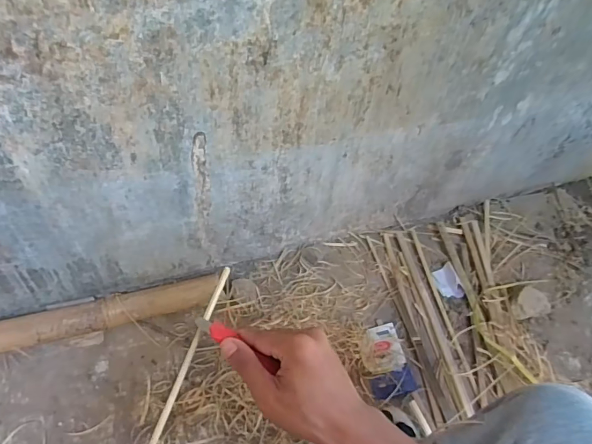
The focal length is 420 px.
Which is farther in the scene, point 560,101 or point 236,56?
point 560,101

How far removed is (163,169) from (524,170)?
955 mm

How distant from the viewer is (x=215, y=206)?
0.839 meters

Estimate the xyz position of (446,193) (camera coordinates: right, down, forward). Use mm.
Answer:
(395, -75, 1091)

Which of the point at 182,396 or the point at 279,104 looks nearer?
the point at 279,104

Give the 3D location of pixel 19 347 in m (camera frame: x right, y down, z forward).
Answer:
(-0.530, 0.239, 0.797)

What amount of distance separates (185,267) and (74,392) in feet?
1.042

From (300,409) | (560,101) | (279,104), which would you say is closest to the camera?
(300,409)

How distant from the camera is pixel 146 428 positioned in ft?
2.466

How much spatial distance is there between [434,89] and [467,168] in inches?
12.12

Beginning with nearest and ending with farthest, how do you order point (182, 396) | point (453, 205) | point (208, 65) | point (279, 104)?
point (208, 65), point (279, 104), point (182, 396), point (453, 205)

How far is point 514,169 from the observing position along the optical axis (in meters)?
1.117

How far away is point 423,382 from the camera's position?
0.842m

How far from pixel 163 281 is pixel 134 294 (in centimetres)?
9.2

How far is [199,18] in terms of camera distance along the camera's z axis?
22.45 inches

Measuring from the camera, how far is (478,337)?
88.8 centimetres

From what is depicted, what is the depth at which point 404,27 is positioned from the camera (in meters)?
0.689

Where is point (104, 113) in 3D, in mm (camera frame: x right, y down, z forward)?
(-285, -162, 621)

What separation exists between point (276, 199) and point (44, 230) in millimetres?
435

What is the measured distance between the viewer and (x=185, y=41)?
586 mm

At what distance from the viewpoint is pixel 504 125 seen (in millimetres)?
965

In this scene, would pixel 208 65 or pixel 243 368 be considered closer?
pixel 243 368

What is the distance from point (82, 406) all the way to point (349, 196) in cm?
68.6
